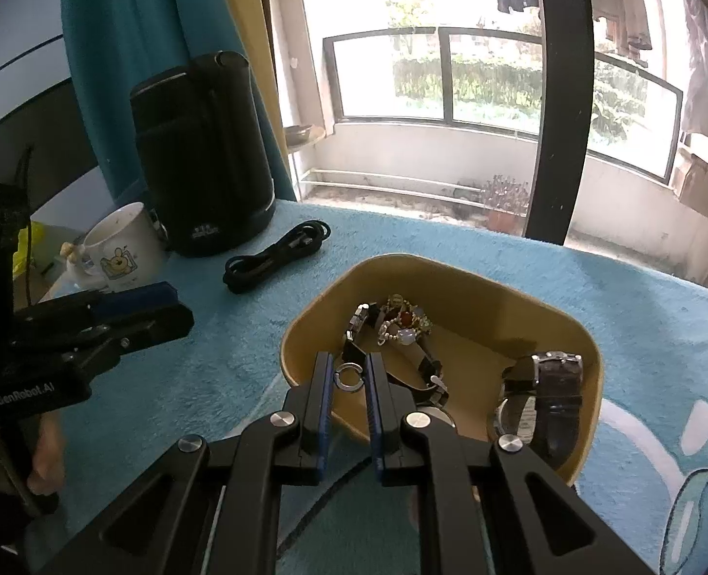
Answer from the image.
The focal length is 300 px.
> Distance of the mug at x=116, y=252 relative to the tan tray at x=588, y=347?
About 0.420 metres.
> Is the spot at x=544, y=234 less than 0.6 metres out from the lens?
Yep.
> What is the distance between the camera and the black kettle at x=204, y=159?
About 0.251 metres.
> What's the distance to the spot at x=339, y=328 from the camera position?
About 0.187 metres.
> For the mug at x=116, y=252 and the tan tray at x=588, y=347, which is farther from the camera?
The mug.
